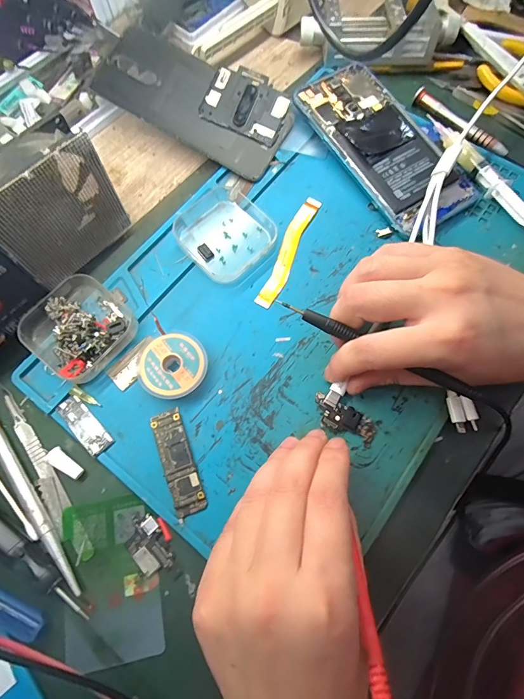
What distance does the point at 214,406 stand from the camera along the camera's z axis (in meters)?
0.243

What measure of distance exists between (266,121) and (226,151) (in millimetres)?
42

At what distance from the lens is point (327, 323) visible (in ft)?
0.732

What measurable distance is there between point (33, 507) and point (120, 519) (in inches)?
2.05

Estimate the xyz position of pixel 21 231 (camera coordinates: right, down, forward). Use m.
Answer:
(-0.142, -0.070, 0.216)

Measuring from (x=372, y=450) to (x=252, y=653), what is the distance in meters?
0.126

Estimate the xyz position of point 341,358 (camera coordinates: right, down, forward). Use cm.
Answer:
(4.7, 0.5, 21.7)

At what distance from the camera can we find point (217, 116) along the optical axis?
0.304 m

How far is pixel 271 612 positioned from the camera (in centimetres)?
14.7

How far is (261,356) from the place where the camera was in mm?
255

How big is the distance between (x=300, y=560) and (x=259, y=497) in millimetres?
38

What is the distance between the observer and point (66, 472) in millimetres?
228

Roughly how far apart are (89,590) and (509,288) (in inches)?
11.41

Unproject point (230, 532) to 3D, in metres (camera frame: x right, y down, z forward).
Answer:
(-0.016, 0.093, 0.185)

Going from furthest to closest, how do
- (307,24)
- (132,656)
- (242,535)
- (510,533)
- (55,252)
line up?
(510,533)
(307,24)
(55,252)
(132,656)
(242,535)

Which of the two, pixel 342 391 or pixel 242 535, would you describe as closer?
pixel 242 535

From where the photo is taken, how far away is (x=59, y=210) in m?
0.232

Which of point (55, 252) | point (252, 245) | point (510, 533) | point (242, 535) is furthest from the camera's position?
point (510, 533)

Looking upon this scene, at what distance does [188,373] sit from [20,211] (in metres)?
0.134

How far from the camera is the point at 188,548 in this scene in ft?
0.715

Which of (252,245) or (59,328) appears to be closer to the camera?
(59,328)

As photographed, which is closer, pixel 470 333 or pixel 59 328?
pixel 470 333

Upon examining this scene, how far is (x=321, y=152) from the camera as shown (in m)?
0.308
